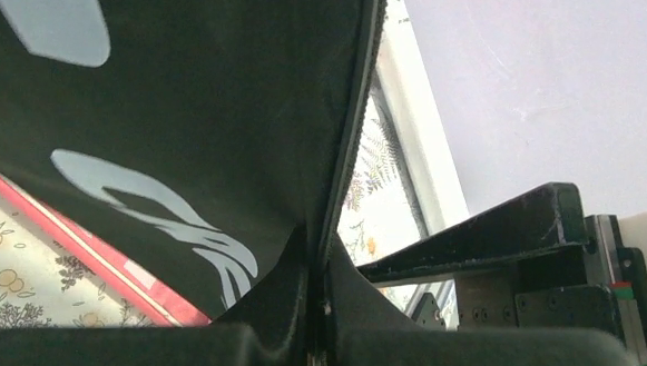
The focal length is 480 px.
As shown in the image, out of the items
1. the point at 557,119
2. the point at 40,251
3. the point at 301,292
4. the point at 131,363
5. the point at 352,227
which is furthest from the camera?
the point at 557,119

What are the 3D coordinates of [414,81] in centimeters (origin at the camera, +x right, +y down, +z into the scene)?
(12.4, -13.8, 64.9)

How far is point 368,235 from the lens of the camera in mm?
609

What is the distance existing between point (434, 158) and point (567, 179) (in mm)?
231

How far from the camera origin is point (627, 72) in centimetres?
62.9

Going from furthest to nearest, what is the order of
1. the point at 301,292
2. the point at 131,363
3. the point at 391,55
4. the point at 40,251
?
the point at 391,55 → the point at 40,251 → the point at 301,292 → the point at 131,363

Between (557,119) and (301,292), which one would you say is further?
(557,119)

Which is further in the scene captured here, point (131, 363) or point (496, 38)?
point (496, 38)

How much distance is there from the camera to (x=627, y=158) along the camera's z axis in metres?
0.68

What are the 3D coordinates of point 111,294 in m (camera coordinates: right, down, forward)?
(-0.149, 0.078, 0.337)

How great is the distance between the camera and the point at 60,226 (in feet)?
1.01

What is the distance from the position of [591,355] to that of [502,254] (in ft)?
0.48

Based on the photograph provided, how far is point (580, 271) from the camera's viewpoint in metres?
0.16

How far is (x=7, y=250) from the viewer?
0.955ft

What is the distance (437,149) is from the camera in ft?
2.21

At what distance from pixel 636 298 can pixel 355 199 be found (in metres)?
0.46

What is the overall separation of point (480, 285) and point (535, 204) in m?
0.06

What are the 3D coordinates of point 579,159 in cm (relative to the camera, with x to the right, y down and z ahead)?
(38.6, -3.5, 71.4)

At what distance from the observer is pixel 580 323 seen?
0.517 feet

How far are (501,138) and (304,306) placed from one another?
0.73m

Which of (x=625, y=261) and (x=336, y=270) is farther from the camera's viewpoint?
(x=625, y=261)

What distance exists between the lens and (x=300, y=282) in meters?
0.10

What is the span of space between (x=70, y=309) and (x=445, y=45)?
24.06 inches
